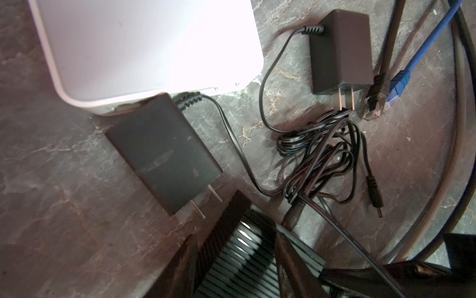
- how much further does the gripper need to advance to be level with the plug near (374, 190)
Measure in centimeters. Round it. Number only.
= 6
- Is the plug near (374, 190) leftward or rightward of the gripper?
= right
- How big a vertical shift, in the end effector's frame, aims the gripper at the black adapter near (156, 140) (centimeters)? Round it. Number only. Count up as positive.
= 5
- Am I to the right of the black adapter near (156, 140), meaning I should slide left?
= Yep
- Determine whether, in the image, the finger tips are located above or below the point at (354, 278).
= Above
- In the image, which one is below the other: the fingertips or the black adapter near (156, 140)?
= The fingertips
